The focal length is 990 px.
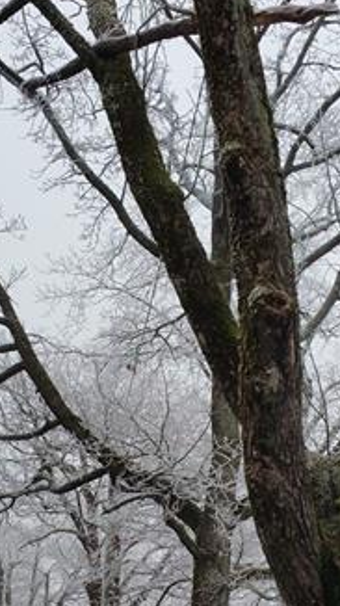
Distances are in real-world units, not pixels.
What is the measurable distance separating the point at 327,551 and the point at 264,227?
6.55 ft

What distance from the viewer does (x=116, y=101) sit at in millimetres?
7143

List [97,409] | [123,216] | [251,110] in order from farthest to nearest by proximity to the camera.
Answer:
[97,409]
[123,216]
[251,110]

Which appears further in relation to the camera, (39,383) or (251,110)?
(39,383)

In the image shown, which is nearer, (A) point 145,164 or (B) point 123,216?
(A) point 145,164

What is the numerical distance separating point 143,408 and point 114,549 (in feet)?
9.62

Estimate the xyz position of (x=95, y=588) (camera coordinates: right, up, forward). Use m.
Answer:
(-2.02, -7.73, 26.27)

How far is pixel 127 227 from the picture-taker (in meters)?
11.7

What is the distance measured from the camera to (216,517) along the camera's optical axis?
37.2ft

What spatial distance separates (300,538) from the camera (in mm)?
5740

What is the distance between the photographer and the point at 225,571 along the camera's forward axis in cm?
1217

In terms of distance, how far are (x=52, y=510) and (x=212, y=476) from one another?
456cm

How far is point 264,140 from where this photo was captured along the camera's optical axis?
6235mm

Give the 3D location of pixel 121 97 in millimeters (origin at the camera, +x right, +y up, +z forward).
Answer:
(-341, 1426, 7138)

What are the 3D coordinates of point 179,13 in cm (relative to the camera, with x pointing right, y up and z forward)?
(7, 221, 792)

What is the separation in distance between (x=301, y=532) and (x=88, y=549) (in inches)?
683

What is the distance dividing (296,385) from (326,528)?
36.5 inches

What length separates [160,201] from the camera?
22.4 ft

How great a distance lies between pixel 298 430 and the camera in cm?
585

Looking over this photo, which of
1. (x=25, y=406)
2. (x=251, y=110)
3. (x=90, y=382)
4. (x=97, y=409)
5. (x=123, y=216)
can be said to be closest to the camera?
(x=251, y=110)

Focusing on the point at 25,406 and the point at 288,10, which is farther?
the point at 25,406

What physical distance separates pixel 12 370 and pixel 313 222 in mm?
4064

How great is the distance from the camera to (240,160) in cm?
615
